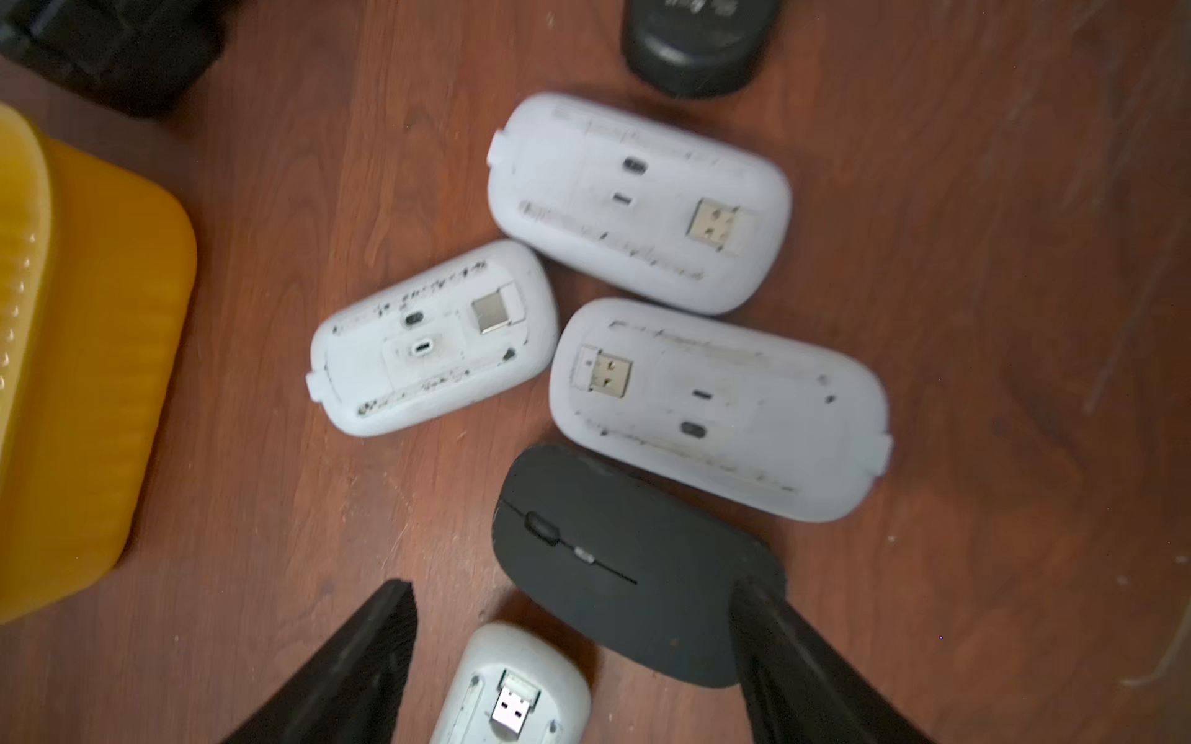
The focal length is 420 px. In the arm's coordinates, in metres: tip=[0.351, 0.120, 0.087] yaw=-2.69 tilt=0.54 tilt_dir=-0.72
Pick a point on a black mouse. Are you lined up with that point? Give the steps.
Black mouse: pixel (620, 566)
Spot straight below the gripper: (618, 512)
Offset right in the picture ≈ 0.000 m
Offset up in the picture ≈ -0.019 m
Picture right, in the arm's axes = (cos(yaw), sin(yaw)) = (cos(-2.69), sin(-2.69)) = (-0.900, -0.436)
Picture up, in the arm's axes = (-sin(yaw), cos(yaw)) = (0.436, -0.900)
Move = offset right × picture right + offset up × picture up = 0.000 × (-0.900, -0.436) + (-0.019) × (0.436, -0.900) = (-0.008, 0.017) m
Goal = tip + move = (0.351, 0.120) + (-0.008, 0.017) = (0.343, 0.137) m
Length of the move = √((-0.008)² + 0.017²) = 0.019 m
Lined up (within 0.02 m)? 0.019 < 0.02, so yes
